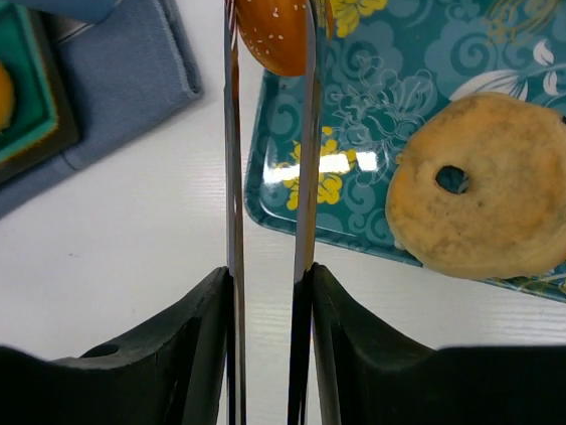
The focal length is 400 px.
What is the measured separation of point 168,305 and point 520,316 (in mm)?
270

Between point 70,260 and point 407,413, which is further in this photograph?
point 70,260

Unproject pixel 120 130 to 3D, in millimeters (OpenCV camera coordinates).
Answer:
(-138, -70, 339)

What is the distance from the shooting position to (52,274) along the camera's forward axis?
391mm

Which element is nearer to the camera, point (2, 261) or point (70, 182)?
point (70, 182)

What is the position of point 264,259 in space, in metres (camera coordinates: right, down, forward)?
(-0.014, 0.037, 0.312)

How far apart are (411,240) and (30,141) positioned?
0.350 m

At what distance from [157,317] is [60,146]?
0.314 m

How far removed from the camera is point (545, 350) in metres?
0.033

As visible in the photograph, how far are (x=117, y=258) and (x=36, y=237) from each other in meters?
0.104

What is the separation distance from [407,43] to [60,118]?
29.5 cm

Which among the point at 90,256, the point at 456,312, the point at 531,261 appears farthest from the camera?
the point at 90,256

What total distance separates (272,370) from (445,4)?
0.288m

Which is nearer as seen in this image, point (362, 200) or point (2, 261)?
point (362, 200)

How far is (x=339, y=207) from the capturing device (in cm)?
28.8

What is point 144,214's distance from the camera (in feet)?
1.150

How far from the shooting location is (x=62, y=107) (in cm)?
35.0

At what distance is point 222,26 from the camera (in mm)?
320

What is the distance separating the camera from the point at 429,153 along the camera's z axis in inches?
9.62

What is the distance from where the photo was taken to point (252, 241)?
31.5 cm

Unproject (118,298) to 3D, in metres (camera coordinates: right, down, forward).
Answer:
(-0.152, 0.079, 0.363)

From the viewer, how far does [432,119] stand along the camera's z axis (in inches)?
9.83

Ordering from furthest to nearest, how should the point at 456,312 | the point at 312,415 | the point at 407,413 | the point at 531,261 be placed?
the point at 312,415 > the point at 456,312 > the point at 531,261 > the point at 407,413
